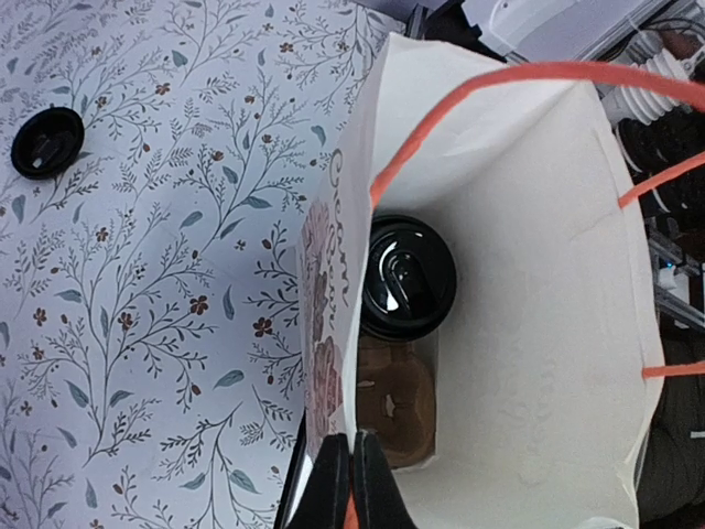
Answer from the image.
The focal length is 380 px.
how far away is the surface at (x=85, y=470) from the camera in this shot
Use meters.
0.255
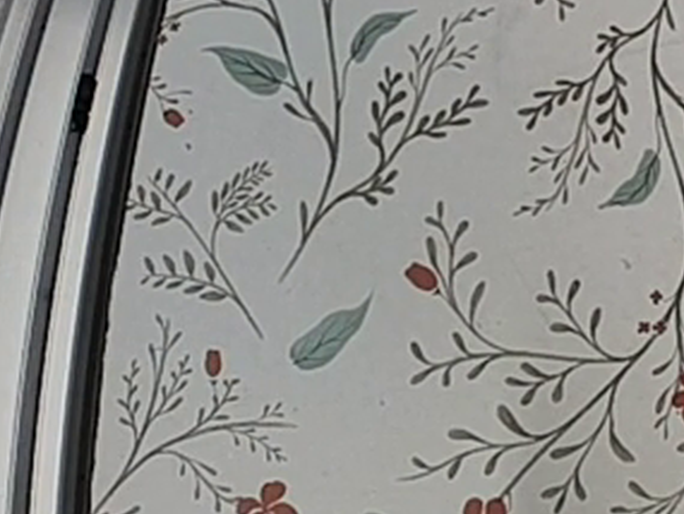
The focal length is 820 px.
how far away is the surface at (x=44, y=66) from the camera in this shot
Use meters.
0.296
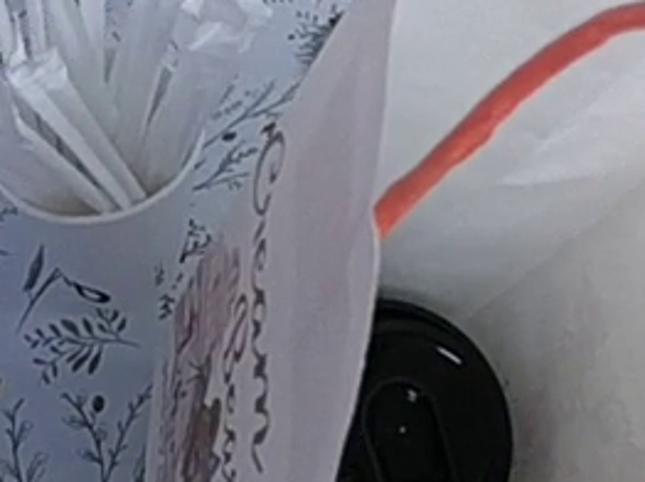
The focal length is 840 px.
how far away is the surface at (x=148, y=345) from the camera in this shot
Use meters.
0.397
